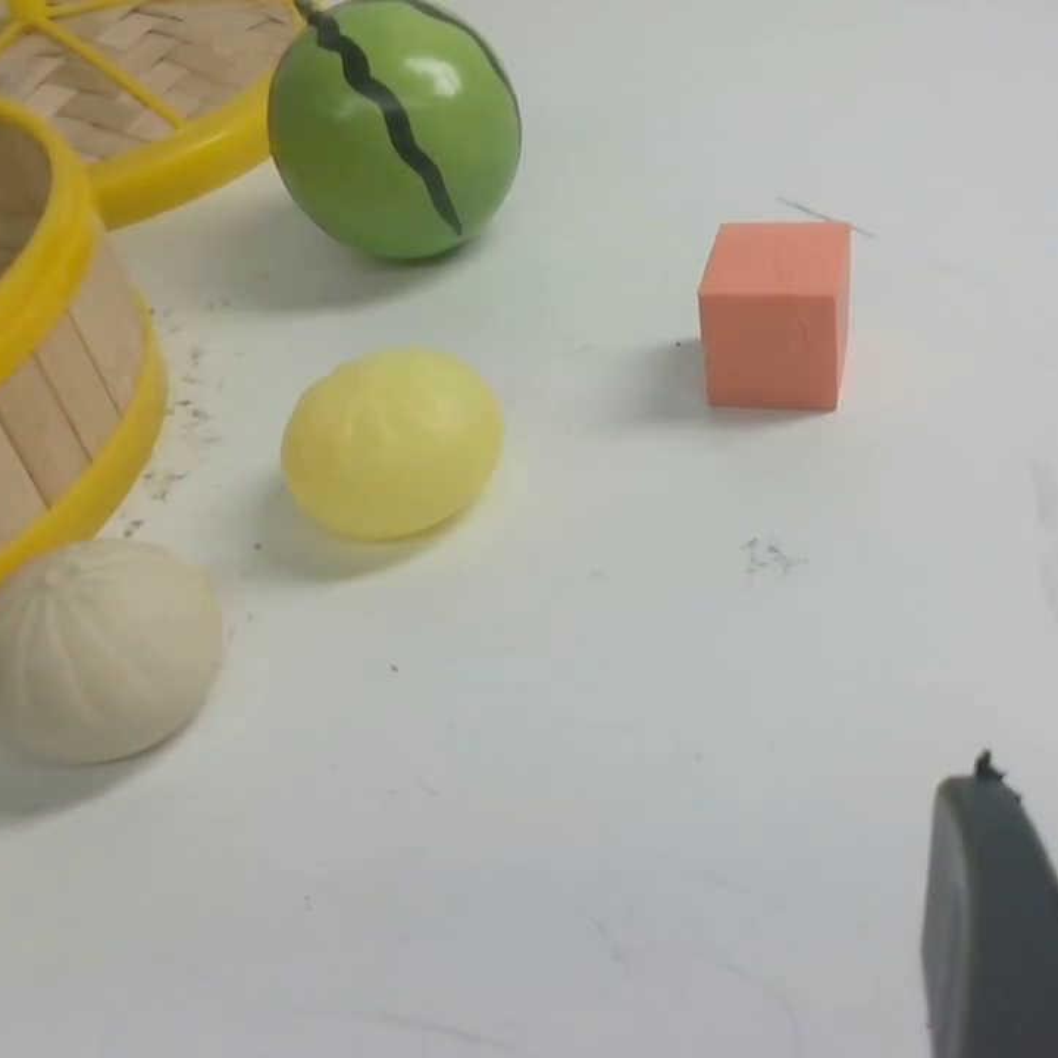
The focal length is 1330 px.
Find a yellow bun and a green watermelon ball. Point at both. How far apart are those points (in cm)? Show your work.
Yellow bun: at (394, 423), depth: about 30.6 cm
Green watermelon ball: at (394, 119), depth: about 36.7 cm
Offset across the image: about 9.0 cm
Depth offset = 36.7 - 30.6 = 6.1 cm
Straight-line distance = sqrt(offset across the image^2 + depth offset^2) = sqrt(9.0^2 + 6.1^2) = 10.9 cm
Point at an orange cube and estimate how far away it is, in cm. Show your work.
Position in the image: (773, 288)
Edge pixels: (769, 409), (776, 224)
Apparent size = sqrt((776 - 769)^2 + (409 - 224)^2) = 185 px
Physical size: about 4.6 cm
Distance = focal length * physical size / apparent size = 1330 * 4.6 / 185 = 33.1 cm
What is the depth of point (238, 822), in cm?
27.3
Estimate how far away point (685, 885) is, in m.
0.245
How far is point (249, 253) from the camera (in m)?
0.445
